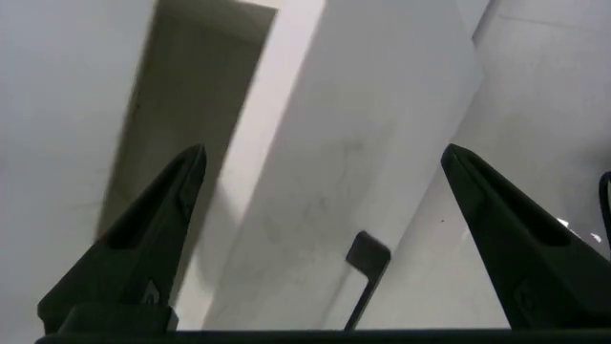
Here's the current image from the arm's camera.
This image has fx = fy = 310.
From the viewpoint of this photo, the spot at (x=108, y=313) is six centimetres away.
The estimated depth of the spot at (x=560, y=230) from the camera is eight centimetres.
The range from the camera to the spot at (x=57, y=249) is seventeen centimetres.
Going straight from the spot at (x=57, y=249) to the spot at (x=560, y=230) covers twenty-two centimetres.
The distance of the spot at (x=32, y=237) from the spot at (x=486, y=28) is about fifty-nine centimetres.
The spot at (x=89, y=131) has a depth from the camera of sixteen centimetres.
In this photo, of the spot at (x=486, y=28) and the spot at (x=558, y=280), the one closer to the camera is the spot at (x=558, y=280).
